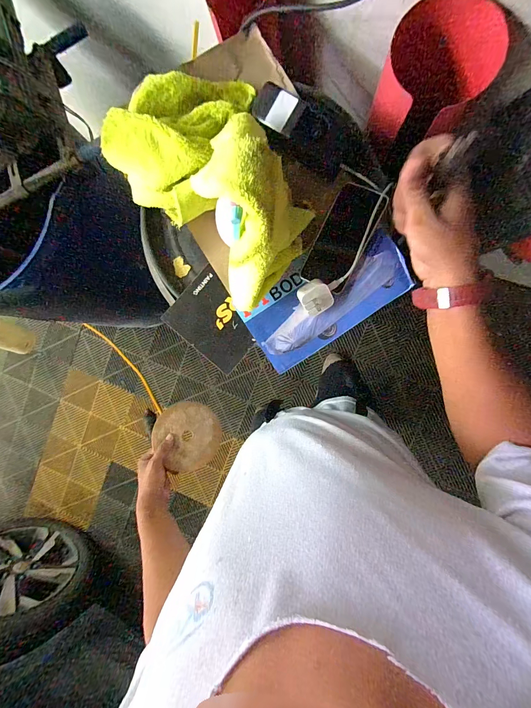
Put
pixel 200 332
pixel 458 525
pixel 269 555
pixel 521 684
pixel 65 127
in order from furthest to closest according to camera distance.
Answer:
1. pixel 200 332
2. pixel 65 127
3. pixel 269 555
4. pixel 458 525
5. pixel 521 684

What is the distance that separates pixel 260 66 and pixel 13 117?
0.506 metres

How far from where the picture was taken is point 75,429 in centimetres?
165.6

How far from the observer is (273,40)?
1.746 feet

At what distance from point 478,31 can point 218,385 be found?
140.1 cm

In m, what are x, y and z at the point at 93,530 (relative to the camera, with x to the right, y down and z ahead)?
(-0.932, 0.955, 1.644)

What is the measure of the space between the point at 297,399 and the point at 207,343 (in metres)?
0.545

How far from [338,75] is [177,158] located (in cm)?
46.8

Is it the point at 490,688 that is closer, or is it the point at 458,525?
the point at 490,688

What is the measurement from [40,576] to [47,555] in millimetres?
93

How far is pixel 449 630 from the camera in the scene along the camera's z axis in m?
0.170

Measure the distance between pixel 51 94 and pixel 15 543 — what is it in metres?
1.845

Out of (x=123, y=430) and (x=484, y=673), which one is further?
(x=123, y=430)

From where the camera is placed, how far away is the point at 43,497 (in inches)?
64.35

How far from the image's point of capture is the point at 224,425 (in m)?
1.536

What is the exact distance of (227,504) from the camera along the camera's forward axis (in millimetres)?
356

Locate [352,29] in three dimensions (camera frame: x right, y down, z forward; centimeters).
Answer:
(15.3, -57.1, 53.4)

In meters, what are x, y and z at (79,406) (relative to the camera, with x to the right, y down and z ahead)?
(-1.008, 0.285, 1.647)

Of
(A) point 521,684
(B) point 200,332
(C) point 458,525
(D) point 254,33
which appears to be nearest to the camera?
(A) point 521,684

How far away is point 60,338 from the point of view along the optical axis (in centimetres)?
161.5

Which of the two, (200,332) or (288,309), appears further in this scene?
(200,332)

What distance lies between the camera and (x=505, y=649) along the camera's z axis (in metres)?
0.157

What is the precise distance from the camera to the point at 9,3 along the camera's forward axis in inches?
25.19
